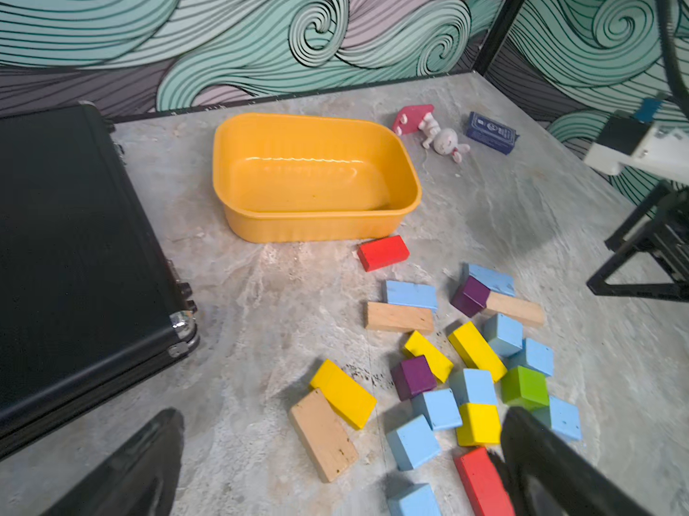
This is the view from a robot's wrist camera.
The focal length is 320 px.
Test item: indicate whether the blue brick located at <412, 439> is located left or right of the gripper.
Right.
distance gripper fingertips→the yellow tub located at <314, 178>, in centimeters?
38.6 centimeters.
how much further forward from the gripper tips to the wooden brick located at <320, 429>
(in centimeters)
10.4 centimeters.
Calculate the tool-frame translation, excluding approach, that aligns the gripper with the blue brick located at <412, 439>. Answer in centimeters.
Right: 6.0 centimeters, down: 17.8 centimeters.
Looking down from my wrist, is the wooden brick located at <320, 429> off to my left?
Yes.
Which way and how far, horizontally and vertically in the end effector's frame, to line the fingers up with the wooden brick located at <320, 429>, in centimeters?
Left: 1.7 centimeters, down: 16.2 centimeters.
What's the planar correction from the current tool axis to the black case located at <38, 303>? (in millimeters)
Left: 226 millimeters, down: 61 millimeters.
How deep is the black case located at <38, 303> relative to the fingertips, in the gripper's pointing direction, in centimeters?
12.9 centimeters.
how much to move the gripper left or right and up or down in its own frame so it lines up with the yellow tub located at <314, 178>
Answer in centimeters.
Left: 3.9 centimeters, down: 5.0 centimeters.
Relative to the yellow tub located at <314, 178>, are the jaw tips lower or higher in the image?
Lower.
